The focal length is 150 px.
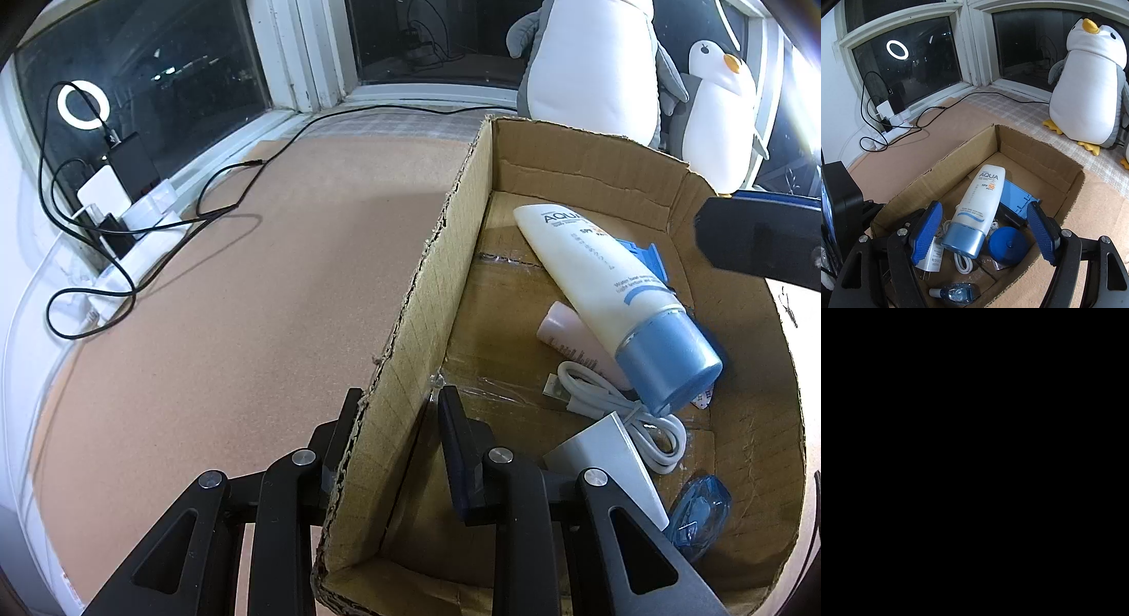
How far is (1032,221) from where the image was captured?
0.290 ft

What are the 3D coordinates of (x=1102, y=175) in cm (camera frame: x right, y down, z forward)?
(23.9, 3.5, 19.6)

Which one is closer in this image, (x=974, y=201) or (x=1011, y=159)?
(x=974, y=201)

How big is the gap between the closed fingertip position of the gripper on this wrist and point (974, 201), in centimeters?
4.5

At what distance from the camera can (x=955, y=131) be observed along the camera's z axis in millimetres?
357

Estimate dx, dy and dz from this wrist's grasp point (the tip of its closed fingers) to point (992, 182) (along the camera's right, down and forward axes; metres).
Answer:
(0.015, -0.007, 0.069)

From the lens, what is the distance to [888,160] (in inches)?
13.04

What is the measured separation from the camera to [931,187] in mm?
209

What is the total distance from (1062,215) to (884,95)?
502mm

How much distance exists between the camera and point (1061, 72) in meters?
0.242

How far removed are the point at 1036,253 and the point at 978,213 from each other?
77mm

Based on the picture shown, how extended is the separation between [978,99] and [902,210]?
1.319ft

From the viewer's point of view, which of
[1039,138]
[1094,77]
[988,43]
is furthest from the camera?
[988,43]

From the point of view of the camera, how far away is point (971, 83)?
1.820 feet

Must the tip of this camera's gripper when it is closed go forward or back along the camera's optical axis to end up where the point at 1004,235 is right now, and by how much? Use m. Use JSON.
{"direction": "forward", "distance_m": 0.023}

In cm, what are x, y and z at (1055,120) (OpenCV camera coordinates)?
(17.6, -7.7, 28.3)

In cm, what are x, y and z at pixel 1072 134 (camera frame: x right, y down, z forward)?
(20.2, -4.5, 25.5)

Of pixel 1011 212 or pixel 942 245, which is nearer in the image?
pixel 942 245

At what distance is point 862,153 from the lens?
36.7 cm

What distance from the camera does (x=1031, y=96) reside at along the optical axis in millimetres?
424

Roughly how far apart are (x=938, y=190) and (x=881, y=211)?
9.5 centimetres

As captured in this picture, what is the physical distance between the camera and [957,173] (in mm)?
234

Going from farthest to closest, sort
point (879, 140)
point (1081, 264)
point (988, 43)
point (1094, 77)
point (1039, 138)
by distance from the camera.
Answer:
point (988, 43) > point (879, 140) > point (1039, 138) > point (1094, 77) > point (1081, 264)

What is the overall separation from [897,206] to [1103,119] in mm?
376

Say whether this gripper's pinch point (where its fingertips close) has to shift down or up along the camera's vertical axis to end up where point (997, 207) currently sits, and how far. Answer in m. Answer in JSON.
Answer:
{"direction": "down", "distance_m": 0.025}

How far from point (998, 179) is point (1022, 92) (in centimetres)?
37.4
